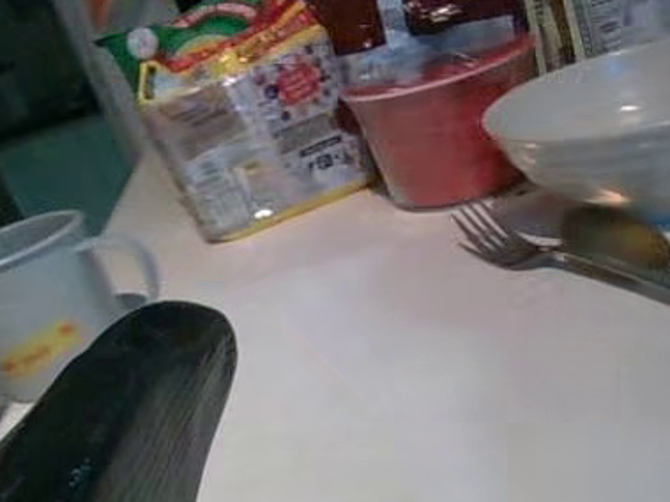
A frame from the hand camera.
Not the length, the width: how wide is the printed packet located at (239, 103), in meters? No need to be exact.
Something like 0.13 m.
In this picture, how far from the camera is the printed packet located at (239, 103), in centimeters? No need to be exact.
The depth is 49 cm.
